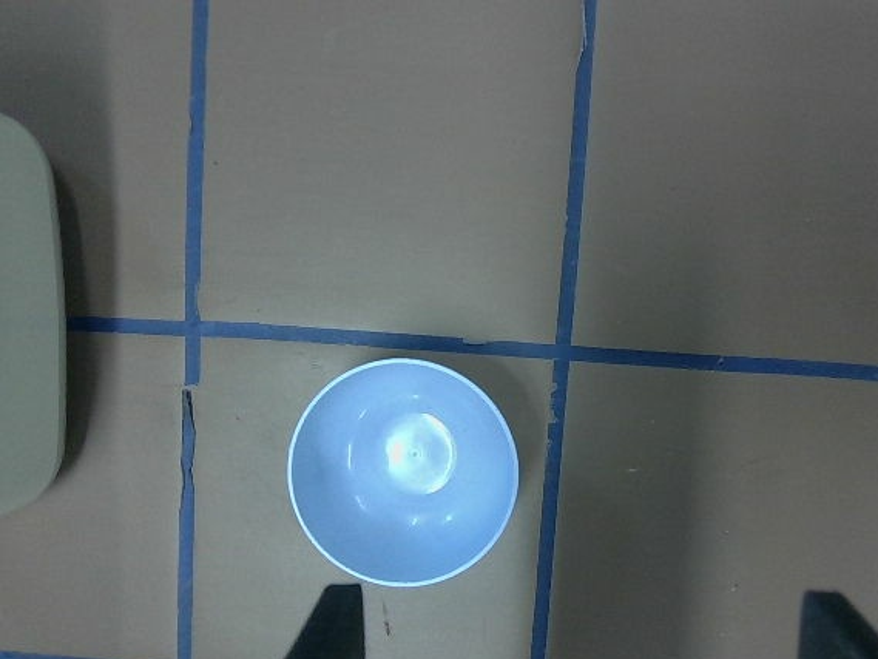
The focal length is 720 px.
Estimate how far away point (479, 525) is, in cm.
43.9
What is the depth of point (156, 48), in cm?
45.1
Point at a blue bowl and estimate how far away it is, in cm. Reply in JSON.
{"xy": [403, 456], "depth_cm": 46.8}
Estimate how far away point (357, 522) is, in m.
0.454
